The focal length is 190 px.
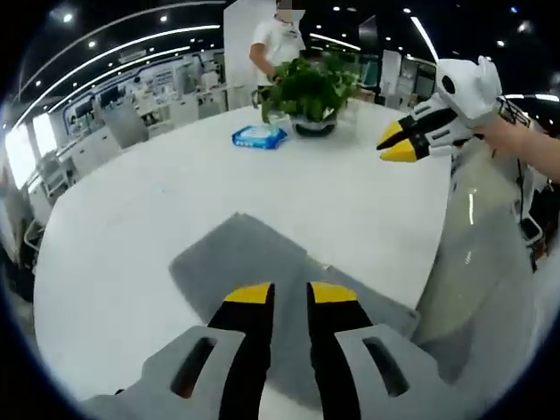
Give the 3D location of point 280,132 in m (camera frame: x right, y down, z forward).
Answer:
(-0.001, -0.266, 0.609)

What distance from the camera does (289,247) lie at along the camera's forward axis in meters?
0.312

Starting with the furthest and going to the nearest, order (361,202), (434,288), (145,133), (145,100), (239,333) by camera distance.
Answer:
(145,100) → (145,133) → (361,202) → (434,288) → (239,333)

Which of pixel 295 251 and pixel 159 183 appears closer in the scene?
pixel 295 251

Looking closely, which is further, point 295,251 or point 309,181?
point 309,181

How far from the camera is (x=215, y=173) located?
1.643ft

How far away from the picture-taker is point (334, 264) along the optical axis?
0.283 meters

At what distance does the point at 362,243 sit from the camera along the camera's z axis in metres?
0.310

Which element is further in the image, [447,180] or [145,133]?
[145,133]

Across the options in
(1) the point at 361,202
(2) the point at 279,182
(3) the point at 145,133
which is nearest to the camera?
(1) the point at 361,202

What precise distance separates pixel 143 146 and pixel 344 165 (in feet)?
3.157

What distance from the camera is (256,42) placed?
1.017 meters

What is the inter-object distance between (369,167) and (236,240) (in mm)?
424

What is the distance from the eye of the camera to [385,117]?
1017mm

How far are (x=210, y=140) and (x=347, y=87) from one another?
0.553m

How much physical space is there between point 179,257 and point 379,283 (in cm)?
33.6

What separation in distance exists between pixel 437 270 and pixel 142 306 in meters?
0.512

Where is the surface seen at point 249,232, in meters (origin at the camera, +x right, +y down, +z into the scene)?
(-0.055, 0.041, 0.339)

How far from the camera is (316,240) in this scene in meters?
0.321

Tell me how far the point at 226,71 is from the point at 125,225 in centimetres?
385.5

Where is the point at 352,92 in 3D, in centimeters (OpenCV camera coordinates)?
(24.1, -39.3, 51.5)

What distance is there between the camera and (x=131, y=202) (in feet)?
1.384

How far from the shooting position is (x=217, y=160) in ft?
1.810
